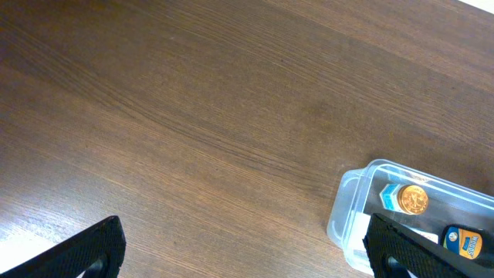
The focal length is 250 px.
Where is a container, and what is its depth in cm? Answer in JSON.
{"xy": [460, 207], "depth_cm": 39.7}
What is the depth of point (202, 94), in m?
0.41
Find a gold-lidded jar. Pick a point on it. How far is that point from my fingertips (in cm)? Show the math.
Where the fingertips would meet: pixel (245, 228), depth ≈ 9.5 cm
Gold-lidded jar: pixel (412, 196), depth ≈ 34.0 cm
Forward = object depth - fingertip depth = 34.0 - 9.5 = 24.5 cm
Right of the fingertips ≈ 22.6 cm
Down from the fingertips ≈ 4.4 cm
Total distance = √(forward² + right² + down²) = √(24.5² + 22.6² + 4.4²) = 33.6 cm
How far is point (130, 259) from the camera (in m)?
0.37
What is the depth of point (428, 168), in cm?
40.5
